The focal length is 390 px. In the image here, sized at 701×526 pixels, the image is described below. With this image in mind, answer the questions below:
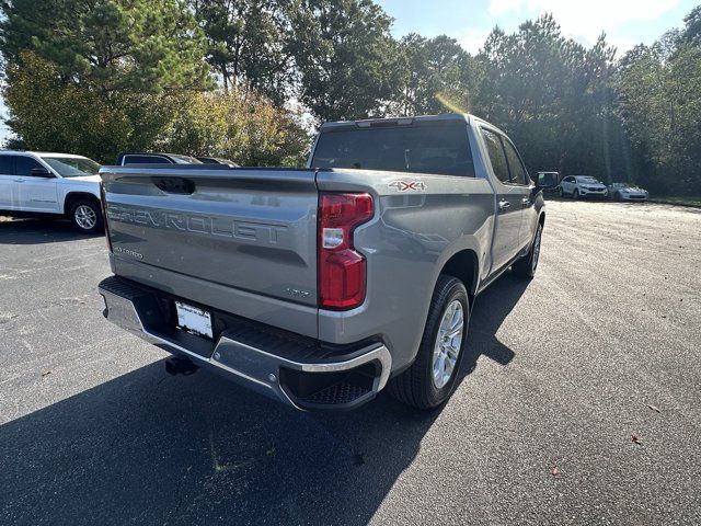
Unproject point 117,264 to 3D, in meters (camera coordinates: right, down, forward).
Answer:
(-1.62, 0.01, 2.71)

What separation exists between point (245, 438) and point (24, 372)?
6.65 feet

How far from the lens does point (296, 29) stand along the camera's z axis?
106ft

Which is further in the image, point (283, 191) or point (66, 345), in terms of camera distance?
point (66, 345)

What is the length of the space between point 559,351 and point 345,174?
294 centimetres

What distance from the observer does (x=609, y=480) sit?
6.84ft

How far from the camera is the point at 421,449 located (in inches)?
90.4

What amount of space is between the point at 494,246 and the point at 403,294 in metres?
1.76

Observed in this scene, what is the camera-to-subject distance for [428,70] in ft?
133

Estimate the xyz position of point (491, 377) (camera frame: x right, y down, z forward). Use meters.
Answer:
(1.11, 0.91, 3.09)

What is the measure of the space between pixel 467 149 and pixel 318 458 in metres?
2.61

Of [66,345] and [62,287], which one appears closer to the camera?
[66,345]

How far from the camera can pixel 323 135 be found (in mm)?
3990

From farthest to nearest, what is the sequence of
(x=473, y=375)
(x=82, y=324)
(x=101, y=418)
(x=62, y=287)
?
1. (x=62, y=287)
2. (x=82, y=324)
3. (x=473, y=375)
4. (x=101, y=418)

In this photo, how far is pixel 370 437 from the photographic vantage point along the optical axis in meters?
2.40

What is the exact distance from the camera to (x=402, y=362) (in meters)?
2.08

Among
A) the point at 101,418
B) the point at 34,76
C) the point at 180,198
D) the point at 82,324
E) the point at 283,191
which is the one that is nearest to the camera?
the point at 283,191

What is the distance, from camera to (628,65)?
33875 mm

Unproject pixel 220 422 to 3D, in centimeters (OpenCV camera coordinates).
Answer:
(-83, 102, 250)

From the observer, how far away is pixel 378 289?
1.82 metres

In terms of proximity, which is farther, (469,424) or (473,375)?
(473,375)

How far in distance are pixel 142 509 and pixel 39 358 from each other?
6.98 ft

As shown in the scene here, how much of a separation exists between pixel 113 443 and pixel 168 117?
54.9 ft
